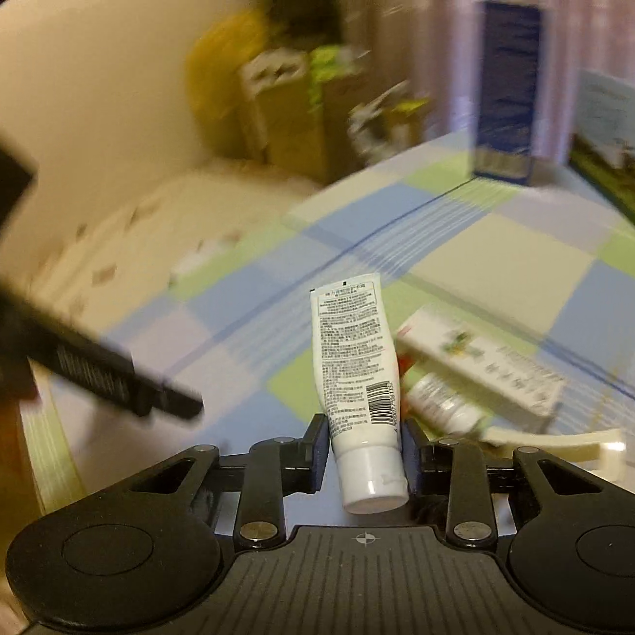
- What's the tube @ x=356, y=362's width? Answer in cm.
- It's about 3.4 centimeters across.
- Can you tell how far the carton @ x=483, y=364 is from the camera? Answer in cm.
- Roughly 23.3 centimeters.
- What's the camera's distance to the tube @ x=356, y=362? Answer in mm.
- Around 163 millimeters.
